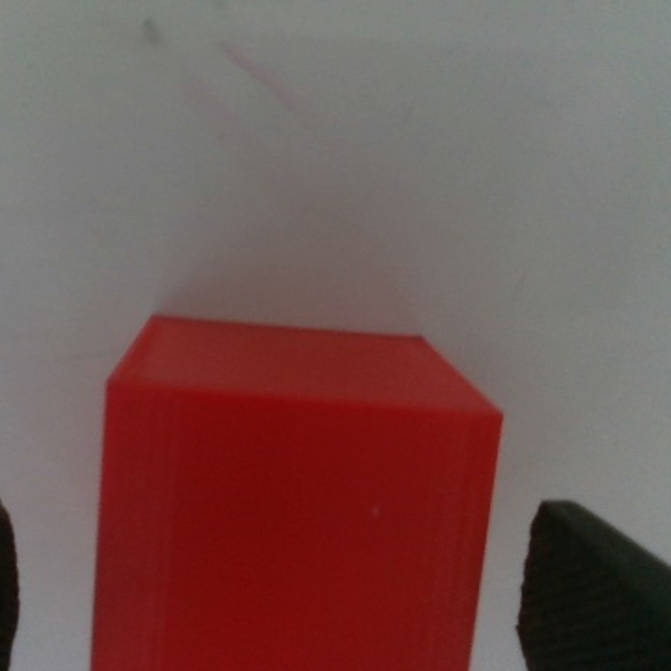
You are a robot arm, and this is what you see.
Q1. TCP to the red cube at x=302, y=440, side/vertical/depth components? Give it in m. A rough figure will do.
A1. The displacement from the fingertips to the red cube at x=302, y=440 in the end-effector frame is 0.00 metres to the right, 0.02 metres up and 0.00 metres back.

